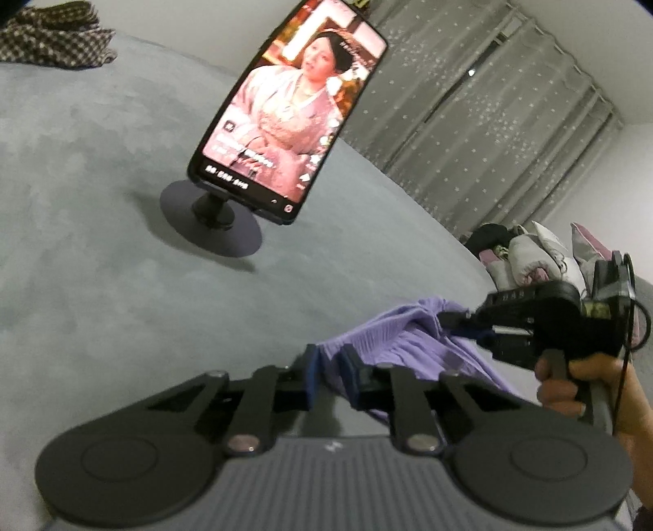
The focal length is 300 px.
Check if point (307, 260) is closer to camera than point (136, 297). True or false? False
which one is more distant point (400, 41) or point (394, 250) It would be point (400, 41).
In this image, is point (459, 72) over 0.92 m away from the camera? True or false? True
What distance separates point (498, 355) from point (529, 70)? That's roughly 2.981 m.
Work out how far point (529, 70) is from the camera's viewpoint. It's 1.802 m away.
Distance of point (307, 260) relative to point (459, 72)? I'd say 2.757 m.
